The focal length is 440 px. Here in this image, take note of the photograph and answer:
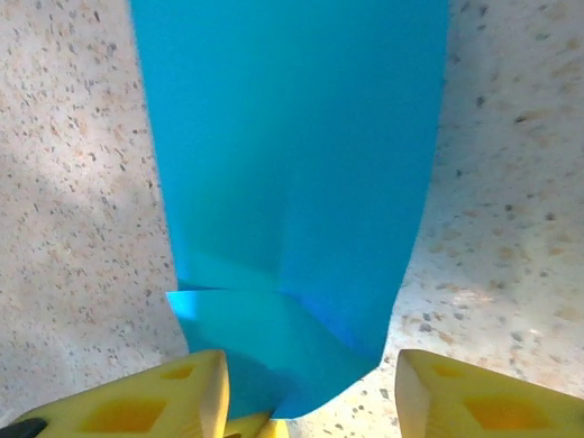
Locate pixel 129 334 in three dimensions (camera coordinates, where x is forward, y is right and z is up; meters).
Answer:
(0.202, -0.073, -0.052)

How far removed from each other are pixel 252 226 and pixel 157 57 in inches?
2.45

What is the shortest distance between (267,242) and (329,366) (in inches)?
1.71

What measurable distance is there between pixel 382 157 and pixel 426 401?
0.060 metres

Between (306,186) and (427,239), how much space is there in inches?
1.43

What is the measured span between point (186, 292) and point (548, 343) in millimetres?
119

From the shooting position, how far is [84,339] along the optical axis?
226mm

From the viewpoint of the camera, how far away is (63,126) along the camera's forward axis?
18.0cm

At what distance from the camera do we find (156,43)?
0.140 metres

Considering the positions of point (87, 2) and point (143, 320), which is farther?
point (143, 320)

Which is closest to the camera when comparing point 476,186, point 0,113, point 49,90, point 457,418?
point 457,418

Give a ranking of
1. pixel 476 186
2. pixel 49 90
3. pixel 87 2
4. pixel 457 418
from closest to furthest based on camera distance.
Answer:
pixel 457 418
pixel 476 186
pixel 87 2
pixel 49 90

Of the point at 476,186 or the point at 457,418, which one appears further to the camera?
the point at 476,186

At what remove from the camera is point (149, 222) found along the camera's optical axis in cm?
16.9

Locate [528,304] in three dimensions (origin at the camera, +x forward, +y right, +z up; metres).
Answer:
(0.103, 0.057, -0.021)

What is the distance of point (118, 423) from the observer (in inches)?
2.94

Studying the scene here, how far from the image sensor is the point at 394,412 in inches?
5.30

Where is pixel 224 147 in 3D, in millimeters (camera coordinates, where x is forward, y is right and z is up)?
(137, -21, 22)

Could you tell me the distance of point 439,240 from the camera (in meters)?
0.110

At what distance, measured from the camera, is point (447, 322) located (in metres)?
0.116

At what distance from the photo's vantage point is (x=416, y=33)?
98 mm

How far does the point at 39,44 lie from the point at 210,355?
15.1cm

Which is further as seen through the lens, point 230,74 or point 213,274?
point 213,274
